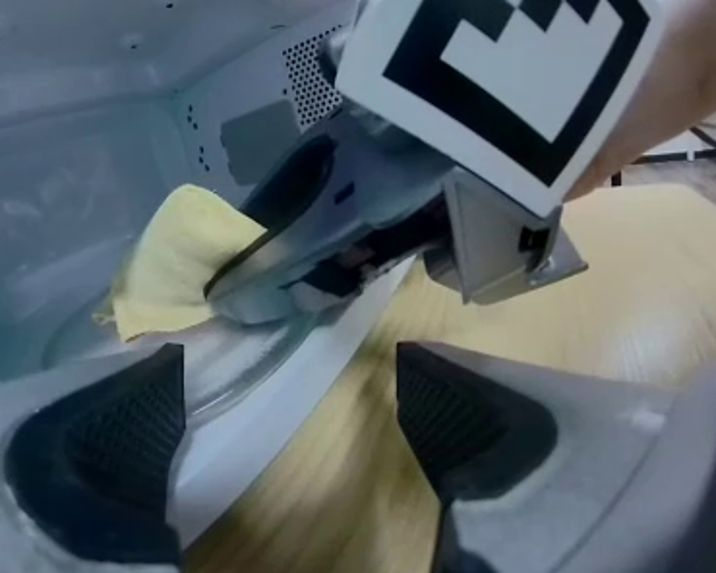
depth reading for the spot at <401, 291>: 227mm.
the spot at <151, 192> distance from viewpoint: 278mm.
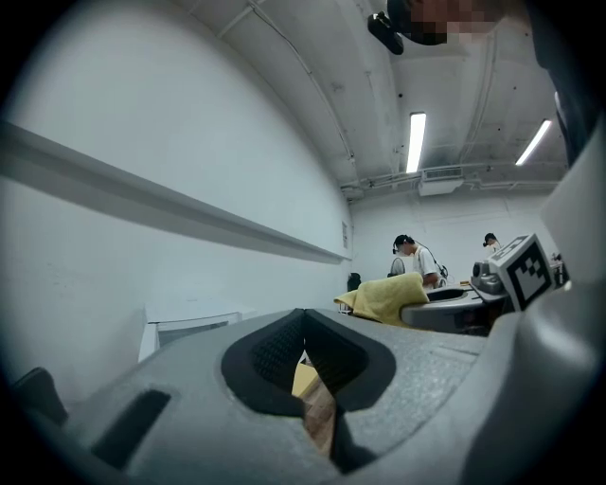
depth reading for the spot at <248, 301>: 963mm.
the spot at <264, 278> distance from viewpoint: 1137mm.
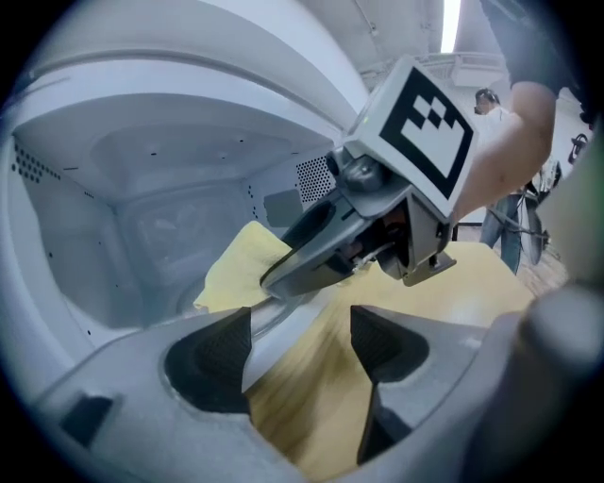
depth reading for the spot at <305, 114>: 123mm.
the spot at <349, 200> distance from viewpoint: 106mm.
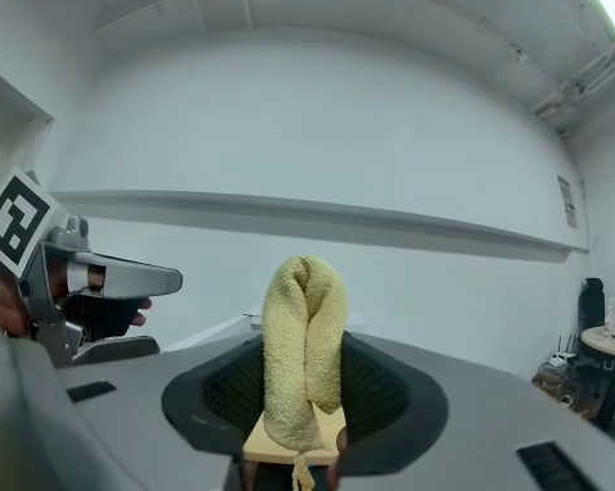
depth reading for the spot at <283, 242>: 1000mm.
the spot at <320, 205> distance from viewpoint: 922mm.
